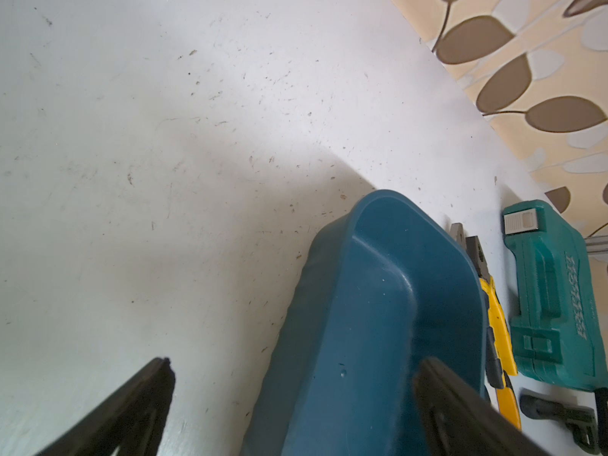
Can you tell if pixel column 525, row 246 is more than 0.91 m away from the camera? (yes/no)
no
In this picture, how far from the camera is pixel column 196, row 184?
0.176 m
Please report the distance between the lens and pixel column 330, row 34.
0.287 m
Is pixel column 225, row 309 more in the foreground than pixel column 290, row 408? (yes/no)
no
How far away from the viewer does pixel column 395, row 205 sit?
0.194 m
